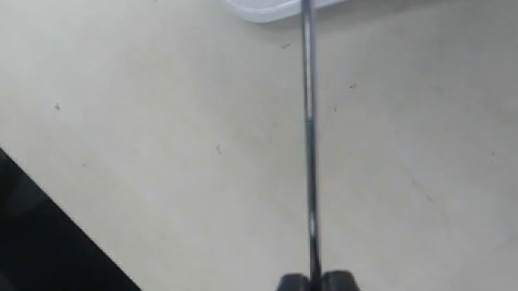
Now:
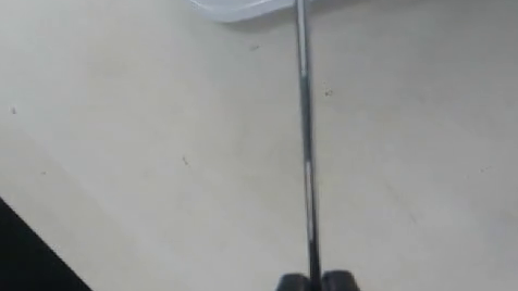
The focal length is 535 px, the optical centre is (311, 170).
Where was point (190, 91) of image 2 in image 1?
[225, 86]
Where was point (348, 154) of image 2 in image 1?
[370, 141]
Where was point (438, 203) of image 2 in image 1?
[451, 183]
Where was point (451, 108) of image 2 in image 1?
[463, 96]
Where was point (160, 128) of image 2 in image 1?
[196, 120]
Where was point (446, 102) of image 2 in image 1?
[459, 92]
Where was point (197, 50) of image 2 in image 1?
[232, 49]
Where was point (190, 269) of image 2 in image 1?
[221, 251]
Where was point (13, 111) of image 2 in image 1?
[57, 107]
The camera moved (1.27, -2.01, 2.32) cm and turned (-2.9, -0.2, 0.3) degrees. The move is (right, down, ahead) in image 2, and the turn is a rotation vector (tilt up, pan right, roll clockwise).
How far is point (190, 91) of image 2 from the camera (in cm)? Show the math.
In image 1: (225, 86)
Lens distortion: small
Without the rotation = (225, 86) rotated by (2.9, 0.2, -0.3) degrees = (226, 59)
Shift in x = 226 - 190 = 36 px
Pixels from centre = 226 - 311 = -85 px
Depth = (focal length * move right - pixels from centre * move ahead) / shift = (535 * 1.27 - (-85) * 2.32) / 36 = (679.45 - (-197.2)) / 36 = 876.65 / 36 = 24.4 cm
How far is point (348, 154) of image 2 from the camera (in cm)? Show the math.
In image 1: (370, 141)
Lens distortion: small
Without the rotation = (370, 141) rotated by (2.9, 0.2, -0.3) degrees = (372, 113)
Shift in y = 113 - 154 = -41 px
Pixels from centre = 113 - 170 = -57 px
Depth = (focal length * move down - pixels from centre * move ahead) / shift = (535 * (-2.01) - (-57) * 2.32) / (-41) = (-1075.35 - (-132.24)) / (-41) = -943.11 / (-41) = 23.0 cm
